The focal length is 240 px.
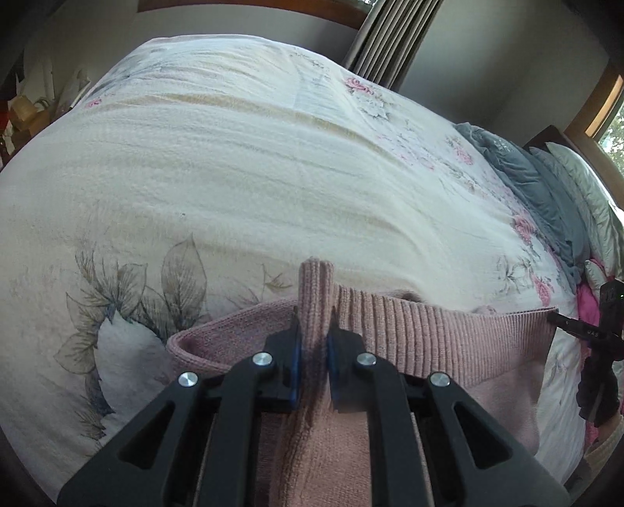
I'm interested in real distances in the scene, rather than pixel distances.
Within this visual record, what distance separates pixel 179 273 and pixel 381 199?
0.223 metres

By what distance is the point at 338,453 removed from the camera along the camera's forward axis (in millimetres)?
102

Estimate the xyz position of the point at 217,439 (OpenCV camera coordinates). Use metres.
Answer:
(-0.023, 0.045, 0.042)

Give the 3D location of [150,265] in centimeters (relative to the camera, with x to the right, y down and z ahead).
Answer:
(-10.9, 0.6, 13.3)

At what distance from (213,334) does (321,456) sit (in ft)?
0.306

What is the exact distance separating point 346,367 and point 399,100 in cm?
82.7

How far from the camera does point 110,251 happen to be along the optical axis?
0.396 ft

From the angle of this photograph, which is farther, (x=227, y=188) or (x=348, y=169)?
(x=348, y=169)

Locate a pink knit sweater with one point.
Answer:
(440, 335)

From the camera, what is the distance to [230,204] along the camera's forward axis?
18.1 cm

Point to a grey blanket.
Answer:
(526, 171)

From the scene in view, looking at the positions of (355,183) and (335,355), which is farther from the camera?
(355,183)

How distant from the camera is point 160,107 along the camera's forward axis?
0.673 ft

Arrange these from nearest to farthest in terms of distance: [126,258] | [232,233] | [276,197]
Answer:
[126,258] < [232,233] < [276,197]

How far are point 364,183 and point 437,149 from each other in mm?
472

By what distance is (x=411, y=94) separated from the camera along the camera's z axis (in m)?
1.185

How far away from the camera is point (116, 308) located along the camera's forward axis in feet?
0.360

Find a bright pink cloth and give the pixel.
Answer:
(588,300)

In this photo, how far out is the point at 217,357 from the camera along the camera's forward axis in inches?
4.44

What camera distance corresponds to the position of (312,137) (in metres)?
0.286
